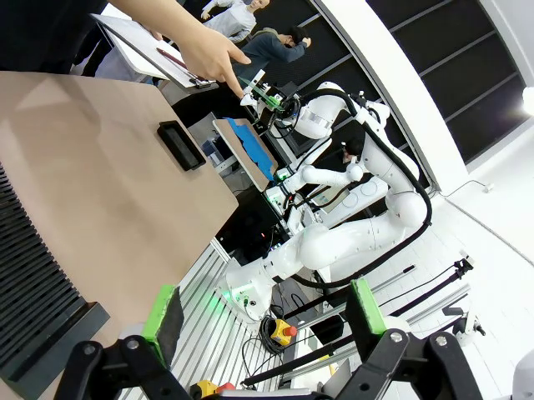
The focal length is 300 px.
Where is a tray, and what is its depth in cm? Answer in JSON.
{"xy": [178, 144], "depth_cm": 97.8}
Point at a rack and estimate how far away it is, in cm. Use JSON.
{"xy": [33, 283], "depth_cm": 30.0}
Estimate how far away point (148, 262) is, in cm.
57.1
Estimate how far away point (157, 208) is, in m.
0.698
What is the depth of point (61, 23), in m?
0.491
